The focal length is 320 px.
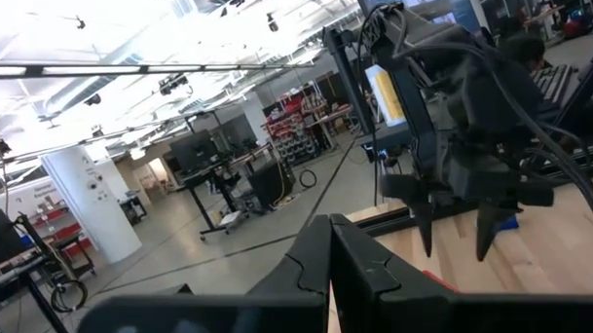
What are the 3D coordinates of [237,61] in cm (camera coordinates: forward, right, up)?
(527.8, -98.8, 173.9)

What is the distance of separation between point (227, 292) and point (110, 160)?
3963mm

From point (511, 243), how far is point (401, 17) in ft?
1.287

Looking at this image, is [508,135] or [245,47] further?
[245,47]

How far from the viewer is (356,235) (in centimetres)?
8.6

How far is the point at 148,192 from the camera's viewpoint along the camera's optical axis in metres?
5.701

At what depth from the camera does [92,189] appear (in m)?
4.925

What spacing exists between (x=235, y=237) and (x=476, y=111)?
3.965m

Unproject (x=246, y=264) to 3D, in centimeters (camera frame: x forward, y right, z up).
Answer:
(307.2, -48.5, -95.7)

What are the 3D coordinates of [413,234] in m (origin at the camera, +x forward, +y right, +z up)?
(0.656, 0.245, -0.142)

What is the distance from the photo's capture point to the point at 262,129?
552.7cm

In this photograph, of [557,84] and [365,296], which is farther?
[557,84]

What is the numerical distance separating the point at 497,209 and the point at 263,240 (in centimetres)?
330.2

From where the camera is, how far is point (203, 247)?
4162 millimetres

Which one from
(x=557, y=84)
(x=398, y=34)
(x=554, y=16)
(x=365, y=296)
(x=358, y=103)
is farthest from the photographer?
(x=554, y=16)

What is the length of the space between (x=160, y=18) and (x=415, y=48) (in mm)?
4332

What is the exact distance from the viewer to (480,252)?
0.385 meters

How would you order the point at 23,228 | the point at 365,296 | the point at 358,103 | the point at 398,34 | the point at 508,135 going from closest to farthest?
1. the point at 365,296
2. the point at 508,135
3. the point at 398,34
4. the point at 358,103
5. the point at 23,228

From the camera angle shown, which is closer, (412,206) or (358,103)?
(412,206)

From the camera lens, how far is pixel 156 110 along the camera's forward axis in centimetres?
538.9

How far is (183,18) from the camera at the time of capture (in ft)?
12.916

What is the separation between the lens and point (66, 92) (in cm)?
432.6

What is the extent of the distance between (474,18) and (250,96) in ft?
14.759
